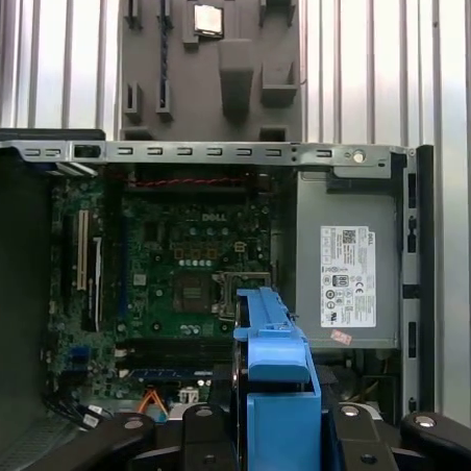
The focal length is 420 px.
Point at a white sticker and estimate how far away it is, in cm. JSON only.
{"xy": [347, 246], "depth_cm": 31.9}
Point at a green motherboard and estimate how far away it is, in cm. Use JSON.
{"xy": [151, 262], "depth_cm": 45.6}
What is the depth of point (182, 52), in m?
0.48
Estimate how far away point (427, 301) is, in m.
0.30
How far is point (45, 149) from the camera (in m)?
0.30
